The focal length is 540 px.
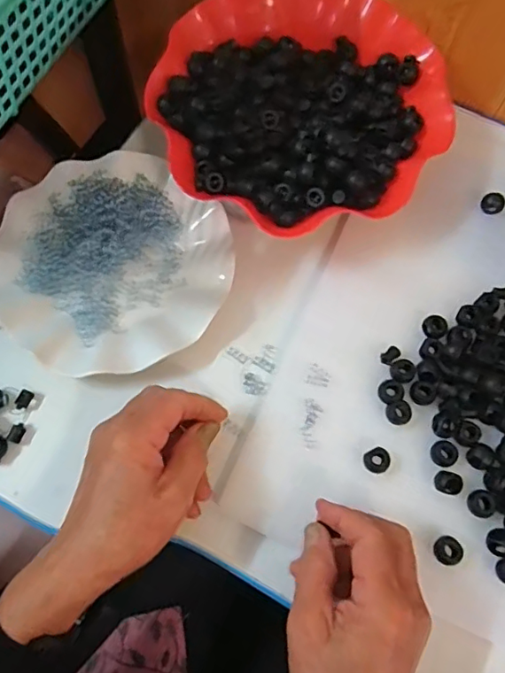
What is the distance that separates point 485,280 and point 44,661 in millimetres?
391

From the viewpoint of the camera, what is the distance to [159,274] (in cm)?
42.7

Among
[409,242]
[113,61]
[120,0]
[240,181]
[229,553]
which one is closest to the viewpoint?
[229,553]

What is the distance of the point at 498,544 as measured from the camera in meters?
0.351

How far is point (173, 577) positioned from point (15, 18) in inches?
17.21

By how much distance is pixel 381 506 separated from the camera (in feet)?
1.198

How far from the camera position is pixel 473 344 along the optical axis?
0.402 meters

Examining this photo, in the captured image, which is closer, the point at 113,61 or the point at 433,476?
the point at 433,476

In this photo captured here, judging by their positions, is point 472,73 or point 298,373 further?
point 472,73

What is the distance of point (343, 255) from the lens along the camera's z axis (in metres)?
0.437

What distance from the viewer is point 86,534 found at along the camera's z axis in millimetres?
294

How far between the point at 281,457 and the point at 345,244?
0.179 metres

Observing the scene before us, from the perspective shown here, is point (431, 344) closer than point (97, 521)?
No

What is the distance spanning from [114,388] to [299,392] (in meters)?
0.134

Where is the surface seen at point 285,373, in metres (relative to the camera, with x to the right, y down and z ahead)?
(0.024, 0.027, 0.398)

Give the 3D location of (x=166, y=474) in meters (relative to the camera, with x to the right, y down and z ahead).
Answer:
(-0.051, 0.082, 0.319)

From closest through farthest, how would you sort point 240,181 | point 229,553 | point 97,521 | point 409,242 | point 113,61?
1. point 97,521
2. point 229,553
3. point 240,181
4. point 409,242
5. point 113,61

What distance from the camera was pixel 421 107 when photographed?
1.430 ft

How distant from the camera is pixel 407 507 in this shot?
36.4 cm

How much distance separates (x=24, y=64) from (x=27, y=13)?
0.102ft

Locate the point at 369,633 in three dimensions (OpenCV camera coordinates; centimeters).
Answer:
(5.9, 15.0, 27.4)

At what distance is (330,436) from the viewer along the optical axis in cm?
37.9

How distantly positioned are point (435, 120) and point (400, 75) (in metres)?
0.056
